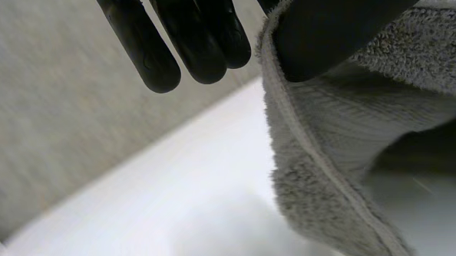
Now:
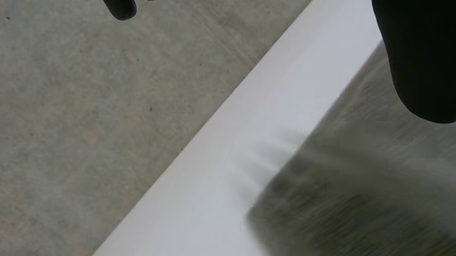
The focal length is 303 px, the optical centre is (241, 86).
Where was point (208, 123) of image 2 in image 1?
[189, 123]
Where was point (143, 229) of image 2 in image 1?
[108, 197]
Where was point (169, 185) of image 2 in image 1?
[140, 167]
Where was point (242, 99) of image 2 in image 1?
[224, 112]
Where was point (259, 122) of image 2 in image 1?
[234, 135]
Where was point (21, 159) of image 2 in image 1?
[18, 106]
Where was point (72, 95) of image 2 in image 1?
[81, 65]
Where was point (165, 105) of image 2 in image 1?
[157, 97]
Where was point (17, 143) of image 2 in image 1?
[20, 91]
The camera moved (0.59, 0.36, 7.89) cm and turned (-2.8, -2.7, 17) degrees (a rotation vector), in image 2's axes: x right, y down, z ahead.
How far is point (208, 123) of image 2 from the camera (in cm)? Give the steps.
Match in image 1: (189, 123)
Lens distortion: small
With the camera's turn undone = (189, 123) rotated by (2.8, 2.7, -17) degrees = (214, 119)
Disparity in x = 214 - 208 = 6 px, too small to triangulate
Depth ≈ 59.9 cm
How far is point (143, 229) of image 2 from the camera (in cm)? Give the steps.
Match in image 1: (108, 197)
Lens distortion: small
With the camera's turn undone = (108, 197) rotated by (2.8, 2.7, -17) degrees = (161, 210)
Disparity in y = 210 - 229 = -19 px
Pixels from centre = 210 - 86 = 124 px
Depth = (focal length × move down - pixels from centre × move ahead) / disparity = (303 × 0.36 - 124 × 7.89) / (-19) = (109.08 - 978.36) / (-19) = -869.28 / (-19) = 45.8 cm
